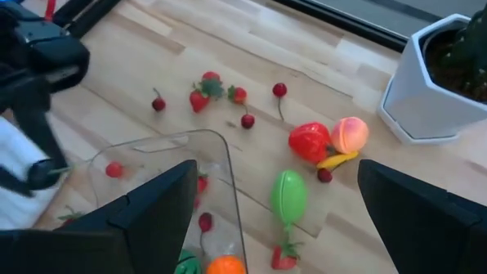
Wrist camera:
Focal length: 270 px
Q: Forward gap along the approach axis between gripper tips and the green fruit at (289, 189)? Reply in plain English.
A: For the fingertips to be even with the green fruit at (289, 189), the arm must advance 207 millimeters.
Q: Could you work out how far sideways the hand needs to shift to line up with the strawberry at (237, 93)? Reply in plain English.
A: The left/right displacement of the strawberry at (237, 93) relative to the tool tip is 50 millimeters left.
Q: Starting from the current fingertip position, how should the arm move in the gripper frame to reach the red fruit at (206, 217)? Reply in plain English.
A: Relative to the jaws and in their own frame, the red fruit at (206, 217) is 86 millimeters left, 198 millimeters down and 206 millimeters forward.
Q: How far left or right should I steer the arm to line up with the green fruit at (289, 189)? Reply in plain English.
A: Measured sideways from the fingers, the position of the green fruit at (289, 189) is 28 millimeters right.
Q: How far must I push the gripper forward so the fingertips line up with the white pot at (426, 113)? Reply in plain English.
A: The approach depth from the fingertips to the white pot is about 229 millimeters.
